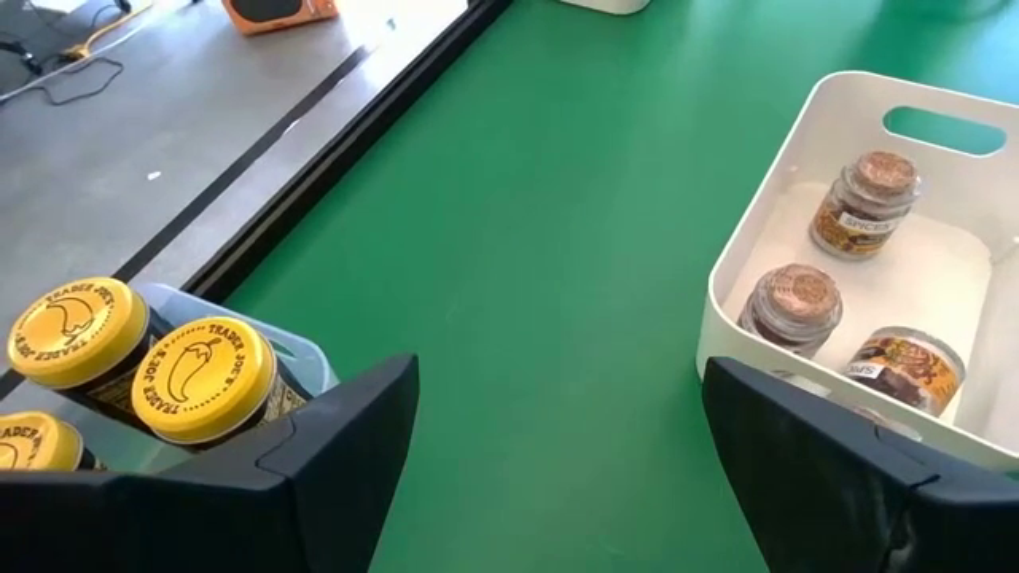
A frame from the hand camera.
If the image were displayed upside down on a monitor, which of the cork-stoppered spice jar at pixel (865, 207) or the yellow-lidded jar at pixel (40, 440) would a viewer see further up the screen? Format: JSON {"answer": "the yellow-lidded jar"}
Which has fewer pixel columns between it and the image's right edge: the yellow-lidded jar at pixel (40, 440) or the cork-stoppered spice jar at pixel (865, 207)? Format: JSON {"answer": "the cork-stoppered spice jar"}
Relative to the cork-stoppered spice jar at pixel (865, 207), is steering to the right a move toward or away from it? Format: JSON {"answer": "toward"}
